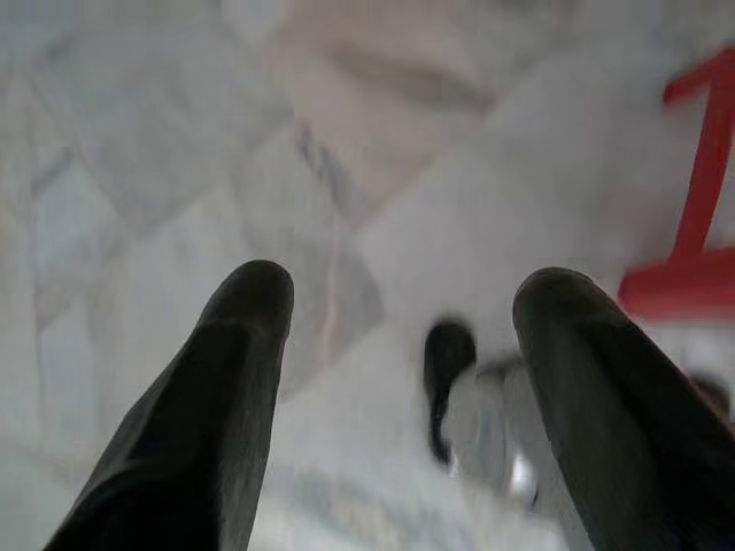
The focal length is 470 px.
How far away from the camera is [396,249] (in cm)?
67.2

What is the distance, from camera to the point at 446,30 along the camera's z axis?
2.463 ft

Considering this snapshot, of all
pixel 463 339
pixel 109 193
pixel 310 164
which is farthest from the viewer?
pixel 109 193

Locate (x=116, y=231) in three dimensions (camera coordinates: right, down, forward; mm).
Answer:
(-406, -67, 748)

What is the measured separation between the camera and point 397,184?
68.5 cm

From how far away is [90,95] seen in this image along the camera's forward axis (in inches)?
33.13

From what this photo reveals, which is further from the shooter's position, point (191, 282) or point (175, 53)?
point (175, 53)

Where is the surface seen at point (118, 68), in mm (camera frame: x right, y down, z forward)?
(-454, -369, 843)

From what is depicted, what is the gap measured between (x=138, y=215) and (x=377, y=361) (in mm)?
446

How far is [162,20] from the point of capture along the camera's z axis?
2.770ft

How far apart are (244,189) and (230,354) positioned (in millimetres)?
683

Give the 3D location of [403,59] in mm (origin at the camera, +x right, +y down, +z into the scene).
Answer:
(52, -334, 730)

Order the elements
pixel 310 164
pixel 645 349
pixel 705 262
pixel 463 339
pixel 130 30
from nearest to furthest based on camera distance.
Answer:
1. pixel 645 349
2. pixel 705 262
3. pixel 463 339
4. pixel 310 164
5. pixel 130 30

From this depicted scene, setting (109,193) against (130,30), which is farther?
(130,30)

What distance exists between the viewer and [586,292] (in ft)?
0.29

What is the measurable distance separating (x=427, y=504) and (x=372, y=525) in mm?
82

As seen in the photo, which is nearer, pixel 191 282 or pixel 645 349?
pixel 645 349

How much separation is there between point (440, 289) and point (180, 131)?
0.50 m

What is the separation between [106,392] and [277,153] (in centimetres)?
44.8

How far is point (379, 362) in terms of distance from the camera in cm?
65.9

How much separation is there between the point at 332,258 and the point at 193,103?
0.37 m

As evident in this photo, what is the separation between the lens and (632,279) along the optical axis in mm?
614

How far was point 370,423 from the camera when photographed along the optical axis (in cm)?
65.2
